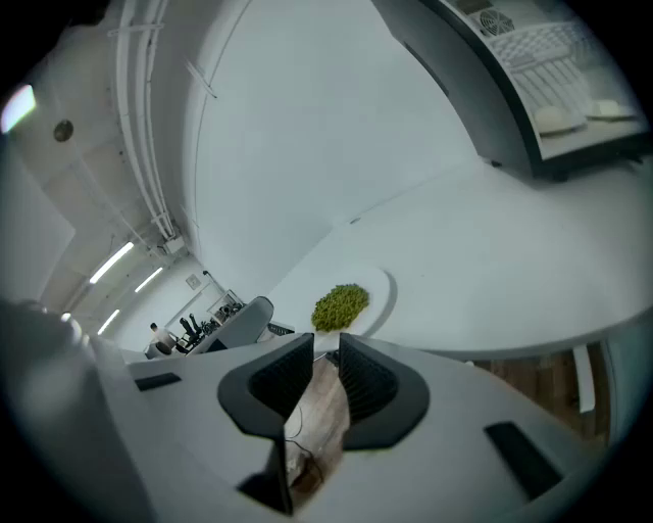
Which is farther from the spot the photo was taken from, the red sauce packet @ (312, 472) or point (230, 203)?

This image doesn't seem to have a red sauce packet in it.

